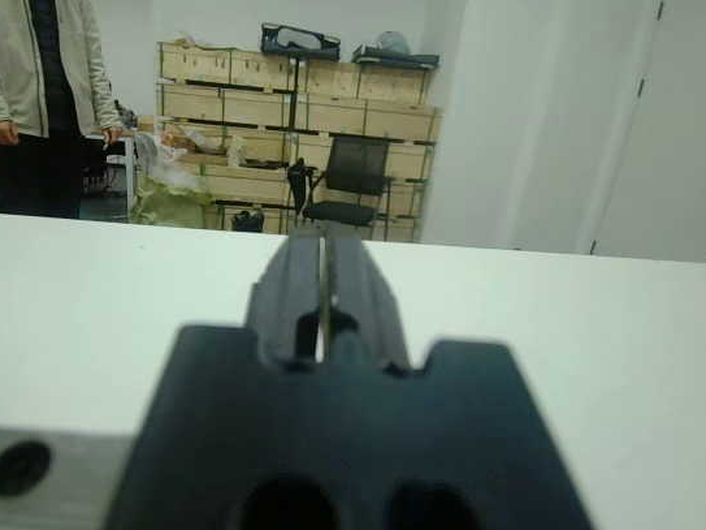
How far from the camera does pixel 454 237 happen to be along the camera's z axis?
9.256 ft

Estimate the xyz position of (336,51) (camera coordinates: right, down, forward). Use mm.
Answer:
(-118, -1473, 2636)

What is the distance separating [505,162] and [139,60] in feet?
10.534

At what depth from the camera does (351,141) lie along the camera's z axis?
2.538m

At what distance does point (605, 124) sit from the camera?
2.479 meters

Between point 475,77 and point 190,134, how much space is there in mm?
1947

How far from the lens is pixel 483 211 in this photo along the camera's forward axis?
274.1 cm

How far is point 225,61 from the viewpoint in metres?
2.552

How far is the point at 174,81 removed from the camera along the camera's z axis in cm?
254.8

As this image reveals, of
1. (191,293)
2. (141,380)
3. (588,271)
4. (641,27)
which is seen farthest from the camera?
(641,27)

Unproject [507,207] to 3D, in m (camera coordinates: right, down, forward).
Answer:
(1.045, -0.390, 2.714)

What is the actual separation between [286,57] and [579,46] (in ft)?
5.921

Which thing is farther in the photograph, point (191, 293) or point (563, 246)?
point (563, 246)

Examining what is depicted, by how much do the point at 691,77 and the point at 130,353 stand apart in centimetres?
277.2

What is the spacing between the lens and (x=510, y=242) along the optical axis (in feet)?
9.152

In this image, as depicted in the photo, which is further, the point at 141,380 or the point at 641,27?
the point at 641,27

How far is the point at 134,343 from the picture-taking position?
269 millimetres
